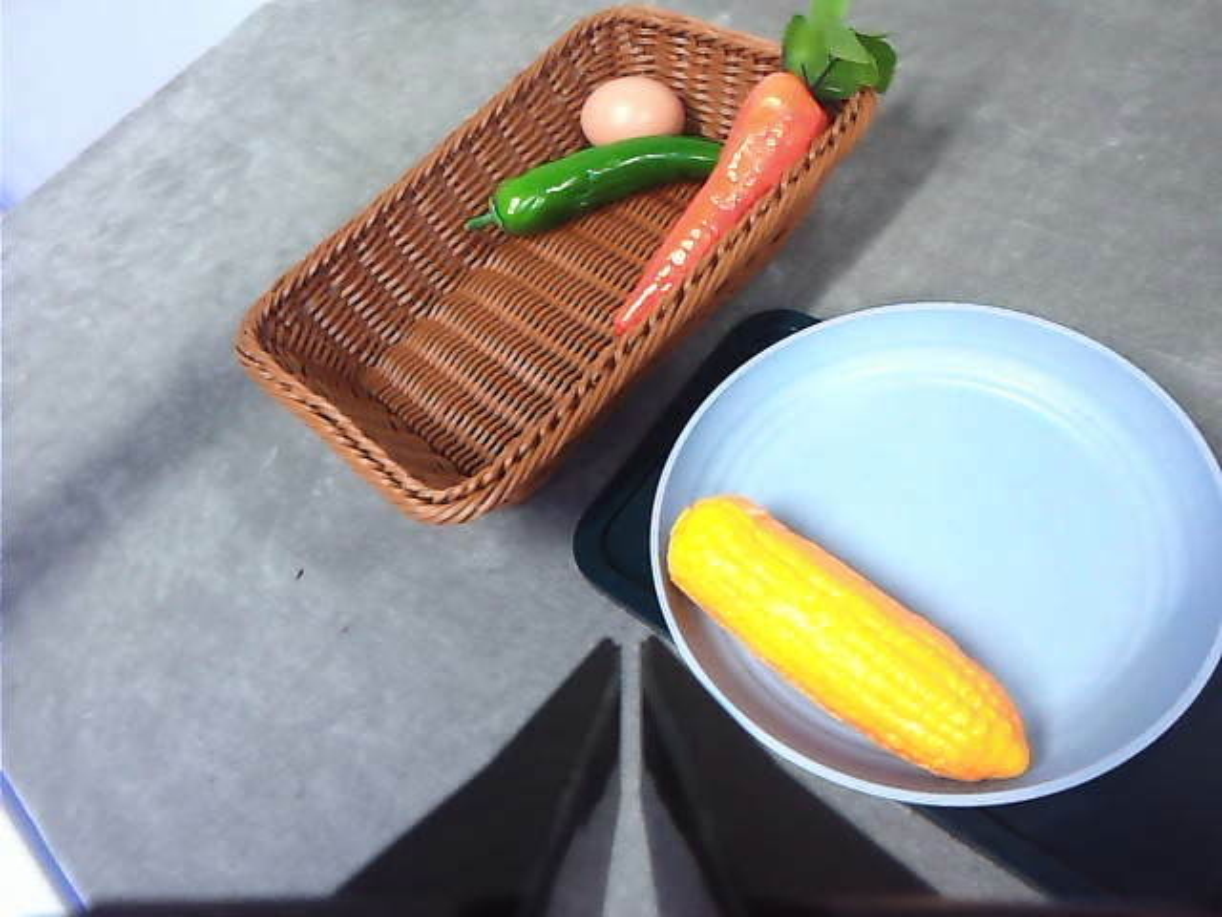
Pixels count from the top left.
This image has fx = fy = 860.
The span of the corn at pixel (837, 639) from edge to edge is 1.7 in.
